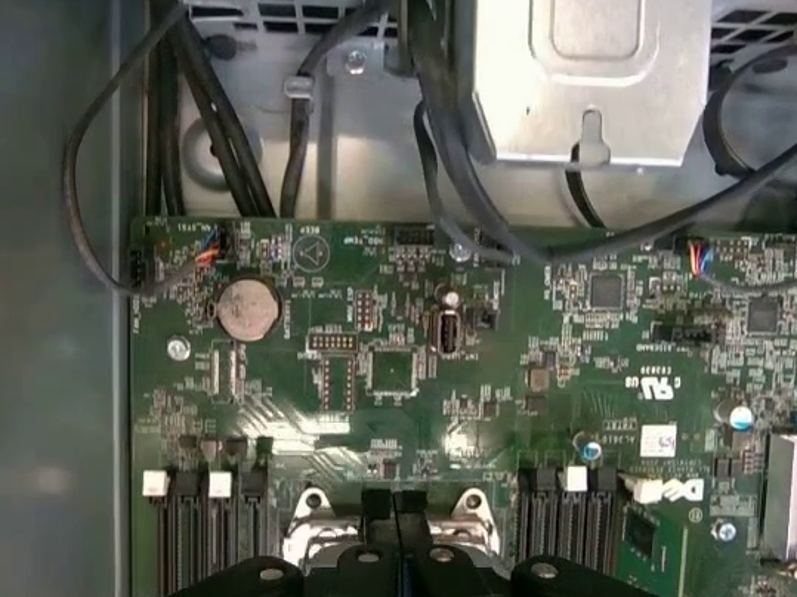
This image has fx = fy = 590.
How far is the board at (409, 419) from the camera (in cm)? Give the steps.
Physical span ≈ 22.6 cm
Edges: (131, 409), (770, 434)
Span in the image = √((770 − 131)² + (434 − 409)²) = 639 px
Depth = focal length × physical span / span in the image = 590 × 22.6 / 639 = 20.9 cm
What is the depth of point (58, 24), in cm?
14.5
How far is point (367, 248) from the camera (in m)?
0.198
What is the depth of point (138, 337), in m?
0.196
